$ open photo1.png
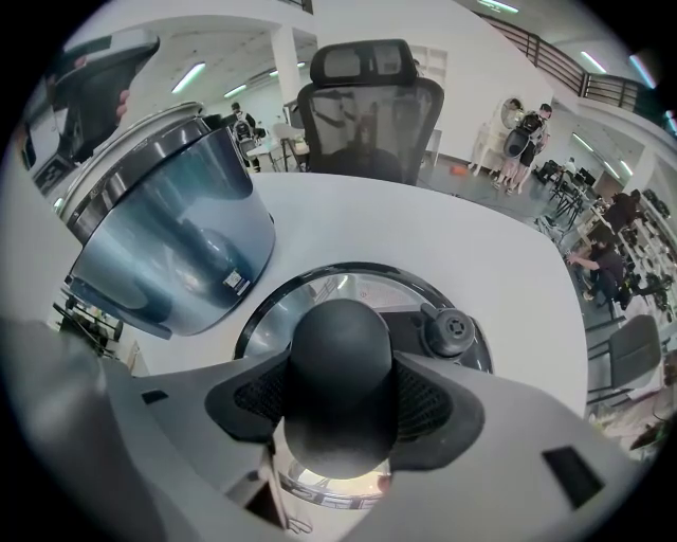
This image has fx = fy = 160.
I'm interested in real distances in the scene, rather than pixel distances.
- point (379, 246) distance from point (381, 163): 486 millimeters
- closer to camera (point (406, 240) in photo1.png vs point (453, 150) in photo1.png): Point (406, 240) in photo1.png
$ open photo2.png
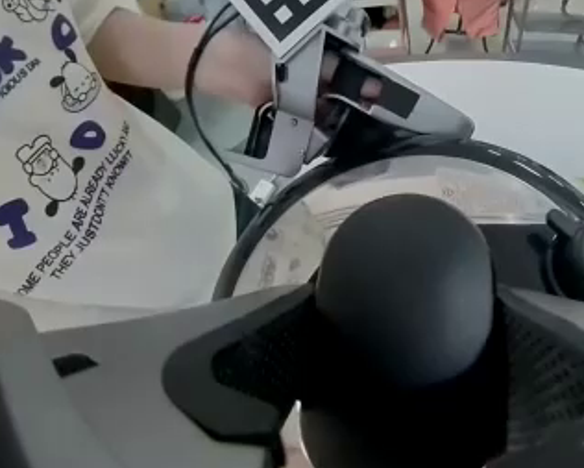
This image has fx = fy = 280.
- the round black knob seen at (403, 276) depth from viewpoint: 77 millimeters
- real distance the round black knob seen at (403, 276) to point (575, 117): 504 millimeters
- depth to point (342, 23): 147 millimeters
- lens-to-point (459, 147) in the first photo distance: 2020 millimeters
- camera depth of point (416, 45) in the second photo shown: 1564 millimeters
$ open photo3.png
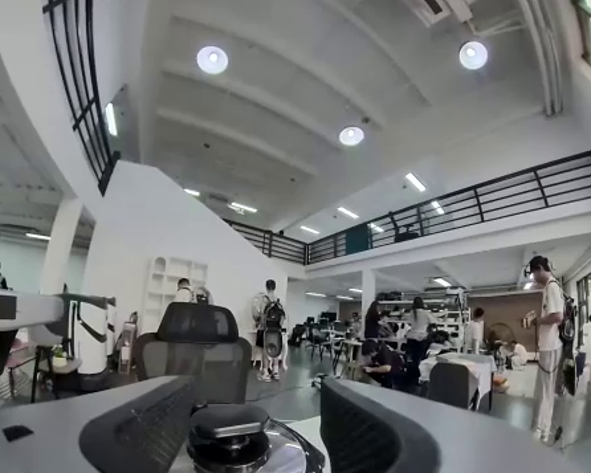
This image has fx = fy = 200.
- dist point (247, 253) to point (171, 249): 1488 millimeters
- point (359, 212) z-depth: 8035 millimeters
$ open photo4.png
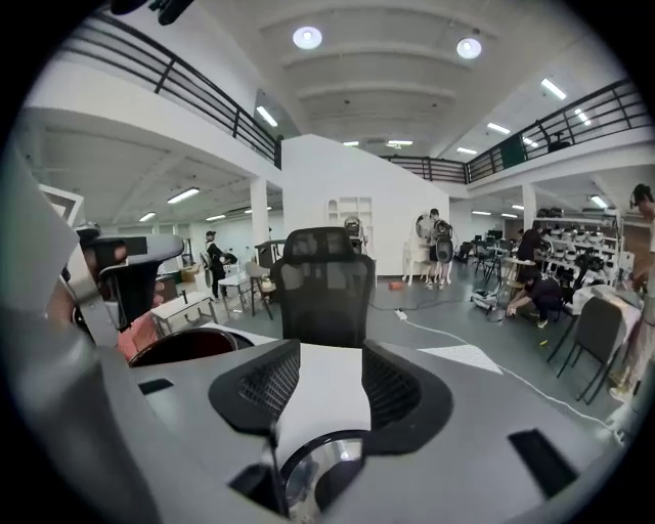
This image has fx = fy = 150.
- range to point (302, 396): 292 millimeters
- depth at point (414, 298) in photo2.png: 74 millimeters
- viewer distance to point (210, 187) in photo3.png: 7295 millimeters
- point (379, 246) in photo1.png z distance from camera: 217 millimeters
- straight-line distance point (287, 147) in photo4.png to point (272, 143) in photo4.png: 481 millimeters
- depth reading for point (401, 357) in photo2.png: 77 millimeters
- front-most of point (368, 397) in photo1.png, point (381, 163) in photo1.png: Point (368, 397) in photo1.png
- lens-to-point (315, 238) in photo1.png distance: 236 millimeters
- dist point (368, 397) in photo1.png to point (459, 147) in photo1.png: 3642 millimeters
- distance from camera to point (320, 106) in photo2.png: 193 millimeters
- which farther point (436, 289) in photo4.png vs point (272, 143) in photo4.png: Point (272, 143) in photo4.png
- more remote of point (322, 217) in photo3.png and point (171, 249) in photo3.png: Point (322, 217) in photo3.png
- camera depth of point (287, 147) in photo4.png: 3296 millimeters
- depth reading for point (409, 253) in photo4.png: 3074 millimeters
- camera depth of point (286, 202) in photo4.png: 3584 millimeters
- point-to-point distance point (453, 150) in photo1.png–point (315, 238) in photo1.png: 3514 millimeters
